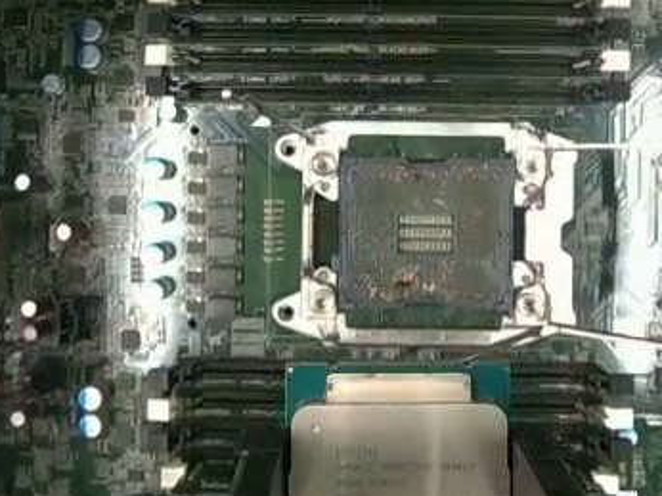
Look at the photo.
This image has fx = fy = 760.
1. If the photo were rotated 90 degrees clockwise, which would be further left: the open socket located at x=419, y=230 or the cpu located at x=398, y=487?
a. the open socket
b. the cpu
b
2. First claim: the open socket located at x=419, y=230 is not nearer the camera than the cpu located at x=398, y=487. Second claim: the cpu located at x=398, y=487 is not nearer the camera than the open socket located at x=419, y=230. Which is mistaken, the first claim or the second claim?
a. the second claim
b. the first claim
a
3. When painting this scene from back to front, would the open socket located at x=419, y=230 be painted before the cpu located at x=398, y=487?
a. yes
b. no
a
